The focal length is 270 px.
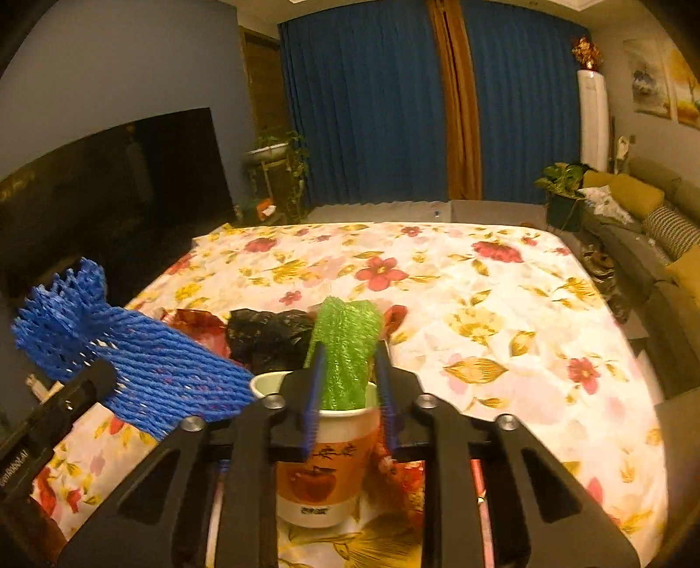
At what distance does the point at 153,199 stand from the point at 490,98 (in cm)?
296.5

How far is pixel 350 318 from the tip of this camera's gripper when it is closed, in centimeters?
2.1

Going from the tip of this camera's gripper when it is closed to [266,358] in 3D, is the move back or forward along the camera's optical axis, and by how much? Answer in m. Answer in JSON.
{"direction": "forward", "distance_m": 0.065}

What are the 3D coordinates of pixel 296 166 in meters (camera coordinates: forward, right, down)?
(1.926, -0.388, -0.924)

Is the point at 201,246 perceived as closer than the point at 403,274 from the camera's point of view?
No

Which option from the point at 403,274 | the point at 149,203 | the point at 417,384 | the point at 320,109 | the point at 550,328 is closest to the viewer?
the point at 417,384

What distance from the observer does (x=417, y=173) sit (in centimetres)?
264.8

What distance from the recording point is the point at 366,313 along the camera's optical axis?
0.439 feet

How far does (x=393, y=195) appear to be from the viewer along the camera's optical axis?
9.345 feet

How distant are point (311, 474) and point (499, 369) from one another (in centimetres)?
18.3

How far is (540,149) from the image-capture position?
6.727 ft

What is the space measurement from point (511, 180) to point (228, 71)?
2.910 m

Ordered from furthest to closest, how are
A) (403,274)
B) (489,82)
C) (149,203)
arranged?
(489,82), (149,203), (403,274)

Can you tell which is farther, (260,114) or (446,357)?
(260,114)

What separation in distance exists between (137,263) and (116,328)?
1259 millimetres

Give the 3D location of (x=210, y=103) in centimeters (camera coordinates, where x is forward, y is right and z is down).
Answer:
(142.5, -98.0, -131.1)

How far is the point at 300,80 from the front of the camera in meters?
2.331

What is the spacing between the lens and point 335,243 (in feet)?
1.514

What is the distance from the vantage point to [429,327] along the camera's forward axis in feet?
0.865

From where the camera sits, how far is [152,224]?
1060 millimetres

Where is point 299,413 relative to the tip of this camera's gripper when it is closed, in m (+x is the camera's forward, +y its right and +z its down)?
(-0.054, -0.016, 0.002)

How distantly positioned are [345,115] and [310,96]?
18.46 inches

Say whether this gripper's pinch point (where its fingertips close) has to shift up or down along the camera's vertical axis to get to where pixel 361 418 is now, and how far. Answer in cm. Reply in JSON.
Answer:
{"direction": "down", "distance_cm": 1.9}

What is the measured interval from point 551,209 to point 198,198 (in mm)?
1765

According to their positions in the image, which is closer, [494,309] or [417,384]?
[417,384]

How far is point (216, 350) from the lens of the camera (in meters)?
0.233

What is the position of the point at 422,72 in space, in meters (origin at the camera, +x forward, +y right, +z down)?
(2.022, 0.764, -2.157)
